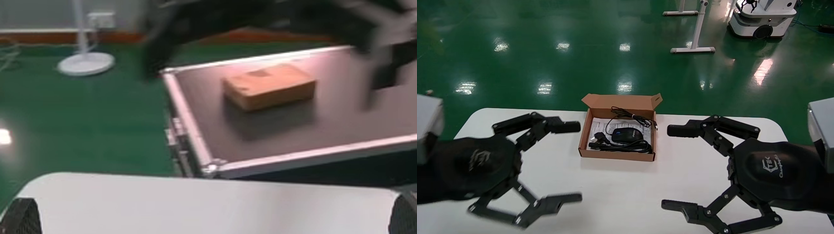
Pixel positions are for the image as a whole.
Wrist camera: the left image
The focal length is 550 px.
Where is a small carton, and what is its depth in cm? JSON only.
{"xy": [268, 86], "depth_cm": 158.6}
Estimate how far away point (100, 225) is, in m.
0.76
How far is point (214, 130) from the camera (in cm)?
146.8
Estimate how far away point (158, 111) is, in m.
2.67
